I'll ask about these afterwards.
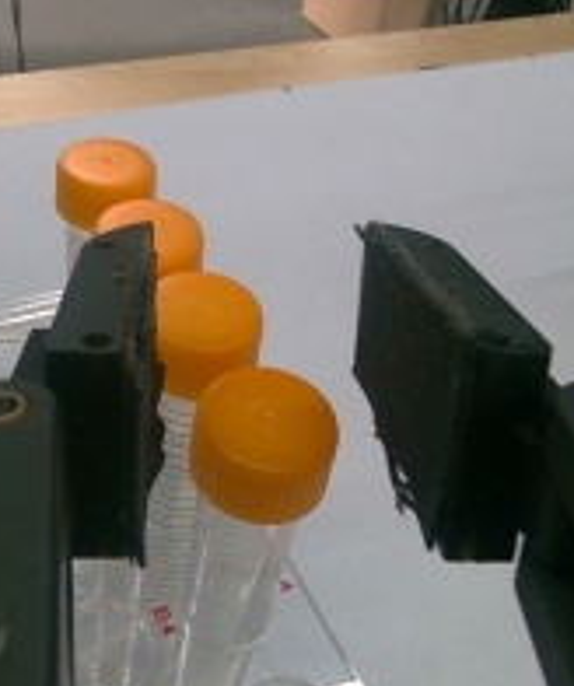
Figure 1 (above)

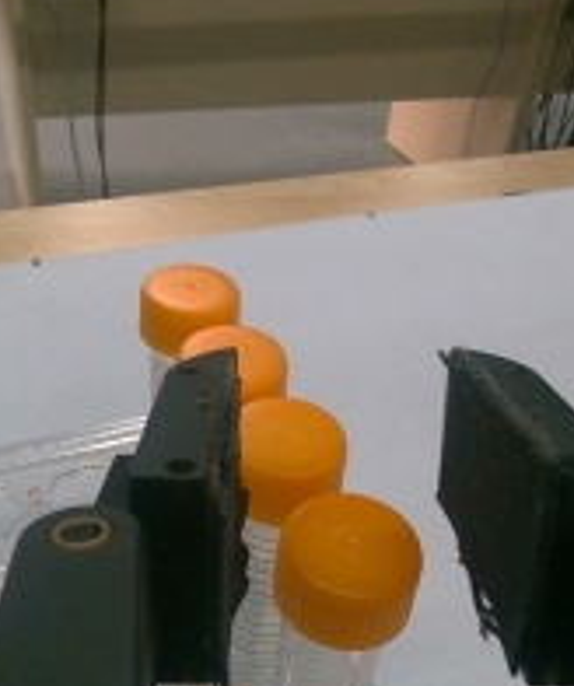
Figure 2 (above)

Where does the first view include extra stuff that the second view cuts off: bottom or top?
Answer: bottom
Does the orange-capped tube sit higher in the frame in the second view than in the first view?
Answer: no
